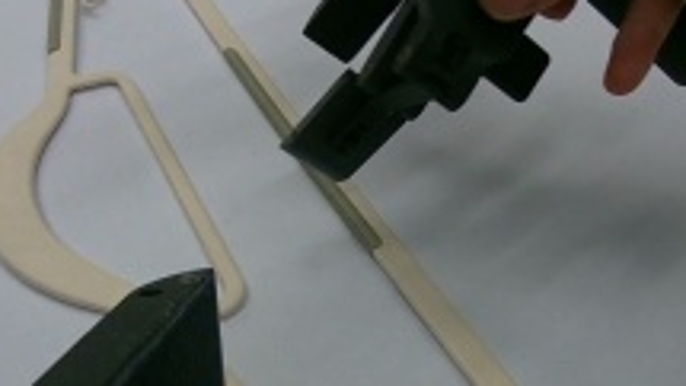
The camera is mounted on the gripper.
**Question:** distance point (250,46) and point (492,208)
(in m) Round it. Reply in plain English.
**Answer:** It's about 0.16 metres.

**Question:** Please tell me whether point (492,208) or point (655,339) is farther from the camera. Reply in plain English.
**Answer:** Probably point (492,208).

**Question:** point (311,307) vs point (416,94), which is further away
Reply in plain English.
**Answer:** Looks like point (311,307).

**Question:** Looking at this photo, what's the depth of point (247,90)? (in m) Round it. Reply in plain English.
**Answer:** Around 0.33 metres.

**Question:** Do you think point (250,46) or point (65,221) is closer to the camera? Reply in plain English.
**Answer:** That would be point (65,221).

